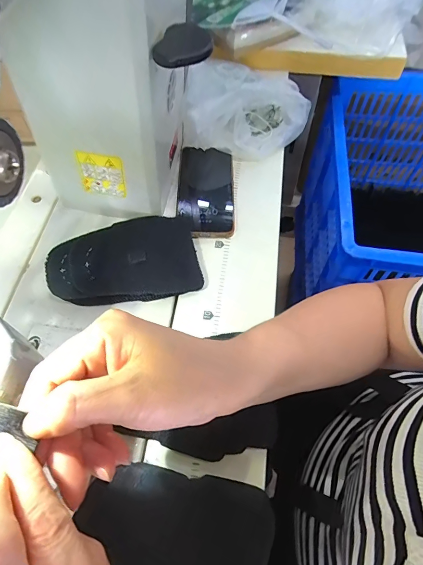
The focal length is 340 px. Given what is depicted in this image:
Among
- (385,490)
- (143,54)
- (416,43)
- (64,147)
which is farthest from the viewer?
(416,43)

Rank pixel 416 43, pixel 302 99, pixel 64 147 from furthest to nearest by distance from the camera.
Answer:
pixel 416 43 → pixel 302 99 → pixel 64 147

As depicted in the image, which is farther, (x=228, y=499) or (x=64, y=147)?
(x=64, y=147)

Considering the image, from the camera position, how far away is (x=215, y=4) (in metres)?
0.575

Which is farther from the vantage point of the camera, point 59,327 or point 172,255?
point 172,255

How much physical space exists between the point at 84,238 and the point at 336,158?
44.3 cm

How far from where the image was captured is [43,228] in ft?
1.400

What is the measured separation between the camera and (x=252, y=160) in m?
0.490

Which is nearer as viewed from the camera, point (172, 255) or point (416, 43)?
point (172, 255)

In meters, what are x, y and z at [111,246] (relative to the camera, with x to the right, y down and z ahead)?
(-0.116, -0.042, 0.391)

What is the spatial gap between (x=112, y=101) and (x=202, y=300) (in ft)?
0.717

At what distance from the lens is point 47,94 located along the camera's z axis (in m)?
0.296

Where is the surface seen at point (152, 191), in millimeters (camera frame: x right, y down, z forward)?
(-70, -107, 397)

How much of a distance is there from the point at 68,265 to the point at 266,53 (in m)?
0.515

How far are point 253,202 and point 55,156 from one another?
0.246 meters

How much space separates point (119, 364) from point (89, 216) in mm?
313

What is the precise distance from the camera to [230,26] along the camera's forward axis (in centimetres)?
54.2

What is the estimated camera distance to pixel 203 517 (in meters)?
0.272

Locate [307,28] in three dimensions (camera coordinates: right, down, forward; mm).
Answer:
(156, -411, 549)

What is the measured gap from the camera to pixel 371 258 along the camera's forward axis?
477mm

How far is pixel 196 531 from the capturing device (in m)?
0.267

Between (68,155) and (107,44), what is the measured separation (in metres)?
0.133

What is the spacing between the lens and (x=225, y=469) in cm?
30.9
